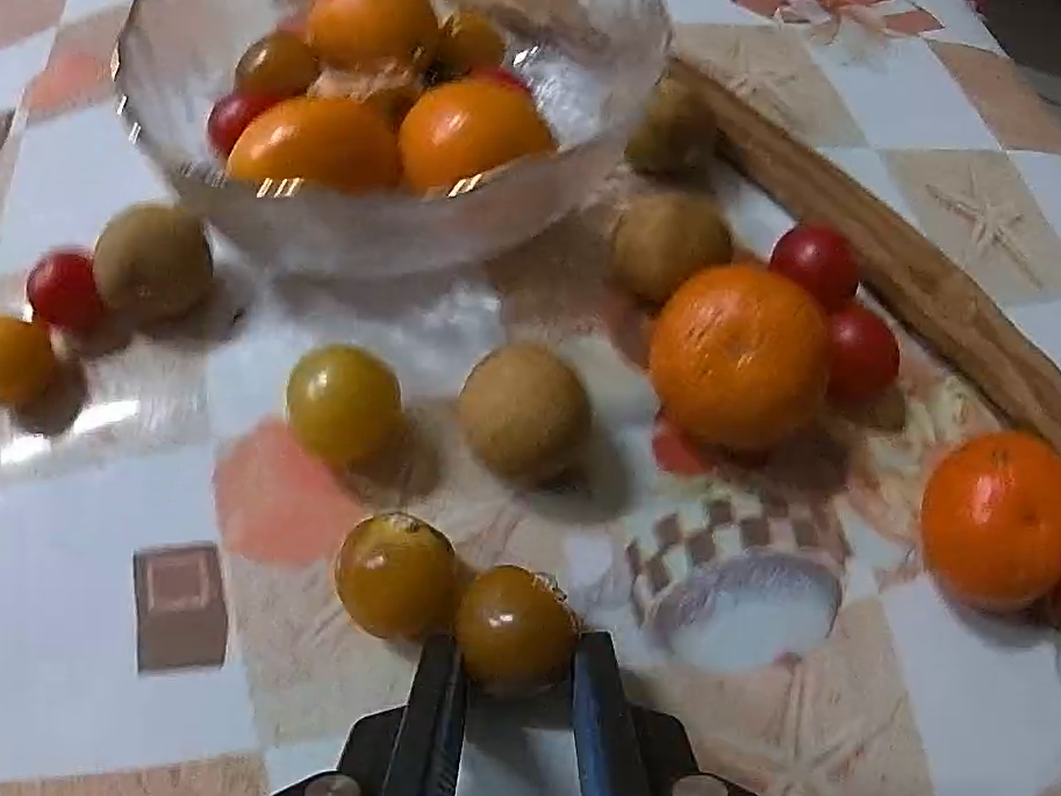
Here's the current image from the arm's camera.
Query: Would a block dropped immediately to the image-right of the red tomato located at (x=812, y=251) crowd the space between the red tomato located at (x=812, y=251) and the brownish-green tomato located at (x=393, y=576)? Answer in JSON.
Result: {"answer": "no"}
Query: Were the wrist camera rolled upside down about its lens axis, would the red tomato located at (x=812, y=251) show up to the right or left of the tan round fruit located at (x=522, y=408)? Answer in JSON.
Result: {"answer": "left"}
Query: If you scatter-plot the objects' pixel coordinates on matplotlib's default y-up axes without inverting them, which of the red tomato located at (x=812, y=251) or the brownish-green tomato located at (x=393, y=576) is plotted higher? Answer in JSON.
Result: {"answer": "the brownish-green tomato"}
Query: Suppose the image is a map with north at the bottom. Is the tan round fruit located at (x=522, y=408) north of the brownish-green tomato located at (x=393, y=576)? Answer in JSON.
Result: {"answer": "no"}
